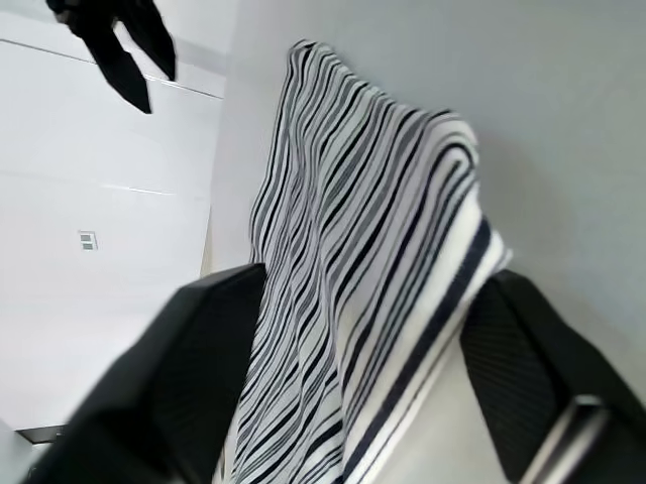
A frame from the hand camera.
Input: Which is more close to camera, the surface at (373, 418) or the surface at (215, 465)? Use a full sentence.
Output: In the depth comparison of the surface at (373, 418) and the surface at (215, 465), the closer one is the surface at (215, 465).
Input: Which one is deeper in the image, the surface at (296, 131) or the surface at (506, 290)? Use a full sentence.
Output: Depth comparison of the surface at (506, 290) and the surface at (296, 131): the farther is the surface at (296, 131).
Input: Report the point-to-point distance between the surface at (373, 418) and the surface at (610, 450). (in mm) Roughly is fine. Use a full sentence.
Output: The distance separating the surface at (373, 418) and the surface at (610, 450) is roughly 65 mm.
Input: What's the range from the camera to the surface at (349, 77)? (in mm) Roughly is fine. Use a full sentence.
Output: The z-distance from the camera to the surface at (349, 77) is 168 mm.
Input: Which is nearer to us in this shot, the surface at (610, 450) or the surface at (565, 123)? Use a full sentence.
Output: Weighing the surface at (610, 450) against the surface at (565, 123) for camera distance, the nearer is the surface at (610, 450).
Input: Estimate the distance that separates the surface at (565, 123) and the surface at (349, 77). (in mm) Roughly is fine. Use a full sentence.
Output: The surface at (349, 77) lies at a distance from the surface at (565, 123) of about 119 mm.
